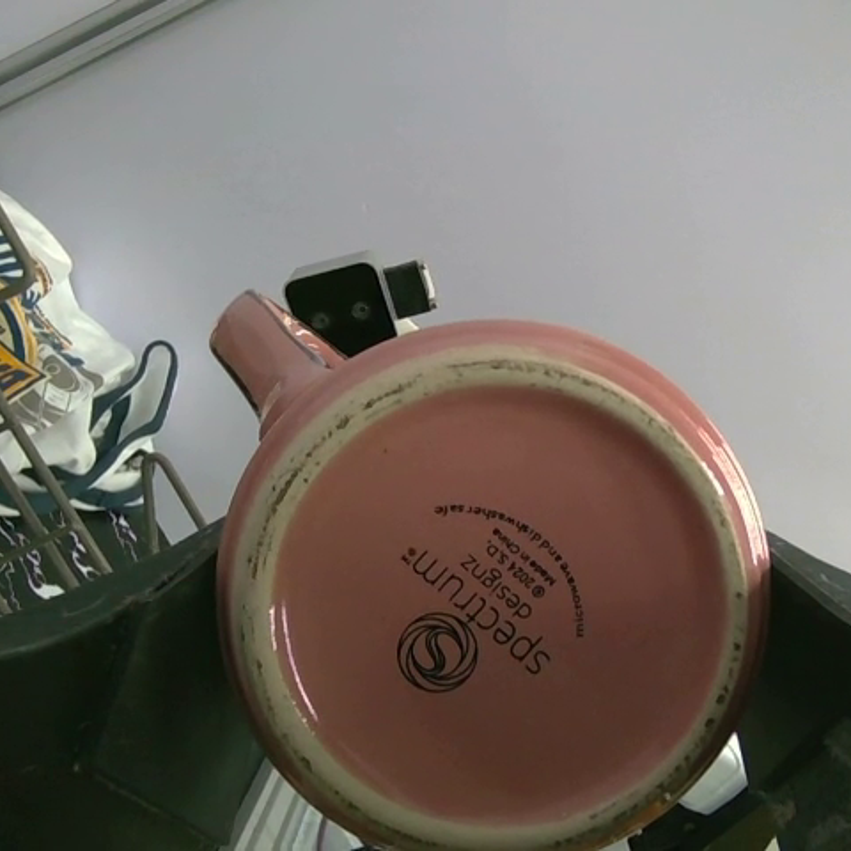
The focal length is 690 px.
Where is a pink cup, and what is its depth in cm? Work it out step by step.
Pixel: (493, 554)
Endpoints: (220, 571), (765, 571)
Apparent size = 765 − 220 = 545 px
True size ≈ 8.0 cm
Distance = focal length × true size ÷ apparent size = 690 × 8.0 ÷ 545 = 10.1 cm
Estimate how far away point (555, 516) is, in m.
0.10
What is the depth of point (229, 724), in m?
0.12
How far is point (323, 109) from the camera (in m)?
0.70
